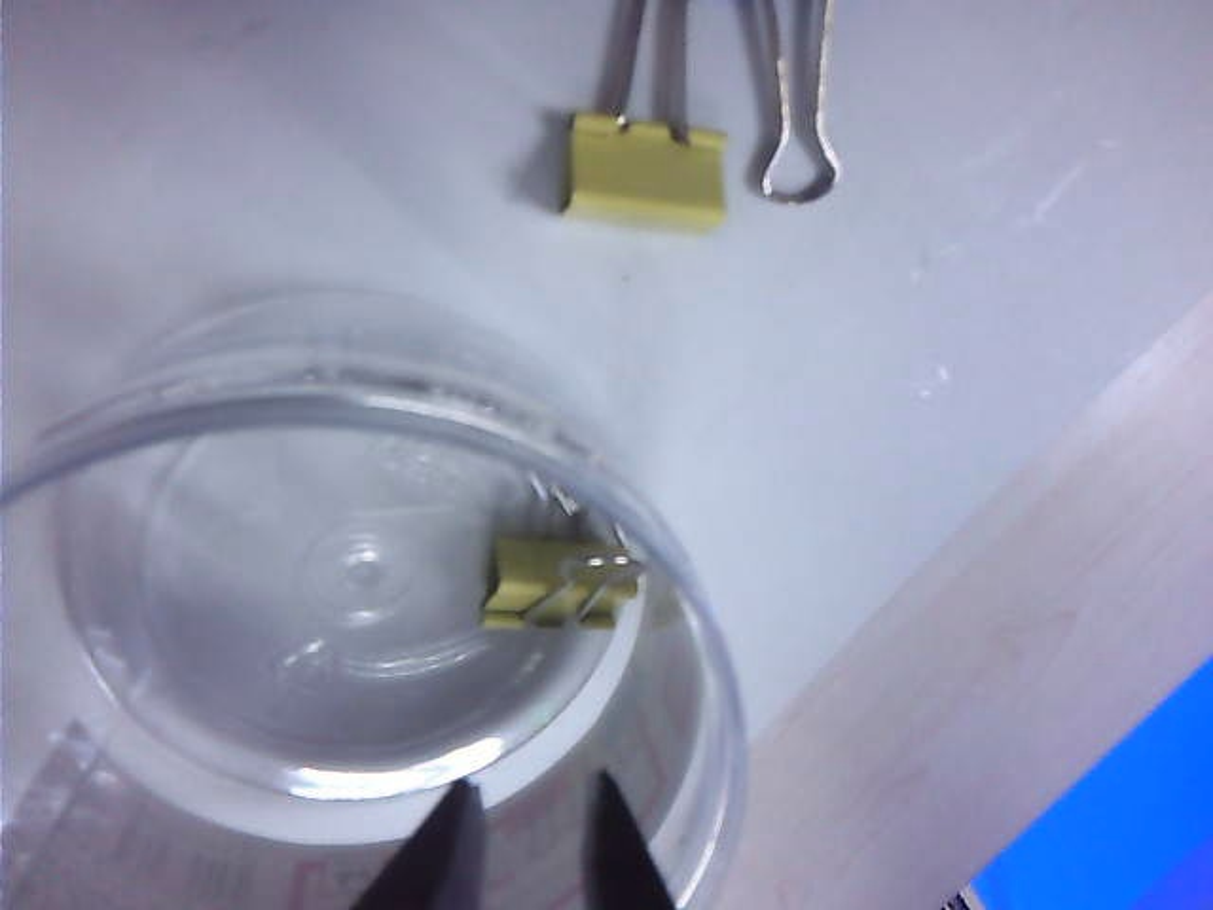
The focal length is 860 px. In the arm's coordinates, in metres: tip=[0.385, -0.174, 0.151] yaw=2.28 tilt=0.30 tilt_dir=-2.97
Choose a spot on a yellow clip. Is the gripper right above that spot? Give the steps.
Yellow clip: at (554, 582)
Going straight down, the gripper lands at: (519, 591)
Error right in the image ≈ 0.006 m
Error up in the image ≈ 0.001 m
Image right, in the arm's axes = (cos(yaw), sin(yaw)) = (cos(2.28), sin(2.28)) = (-0.651, 0.759)
Image up, in the arm's axes = (-sin(yaw), cos(yaw)) = (-0.759, -0.651)
Move = error right × image right + error up × image up = 0.006 × (-0.651, 0.759) + 0.001 × (-0.759, -0.651) = (-0.005, 0.004) m
Target = tip + move = (0.385, -0.174) + (-0.005, 0.004) = (0.380, -0.170) m
Distance to move = √((-0.005)² + 0.004²) = 0.006 m
Lined up (within 0.02 m)? 0.006 < 0.02, so yes
